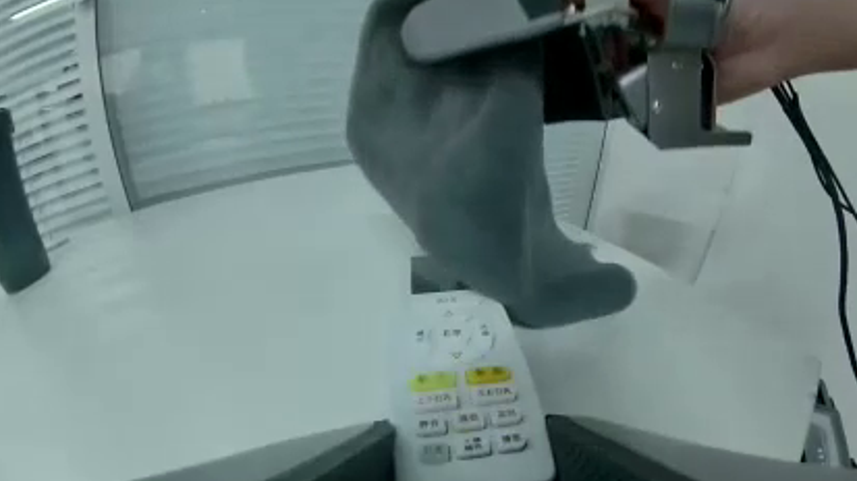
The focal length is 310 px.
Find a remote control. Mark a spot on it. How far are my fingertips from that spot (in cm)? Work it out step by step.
Where the fingertips would meet: at (489, 420), depth ≈ 11.0 cm
Remote control: at (467, 397), depth ≈ 9.6 cm
Forward = object depth − fingertip depth = 9.6 − 11.0 = -1.4 cm
Right of the fingertips ≈ -0.8 cm
Down from the fingertips ≈ -1.5 cm
Total distance = √(forward² + right² + down²) = √((-1.4)² + (-0.8)² + (-1.5)²) = 2.2 cm
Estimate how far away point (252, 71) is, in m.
0.363
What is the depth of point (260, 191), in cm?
36.9
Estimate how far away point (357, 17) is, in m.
0.402
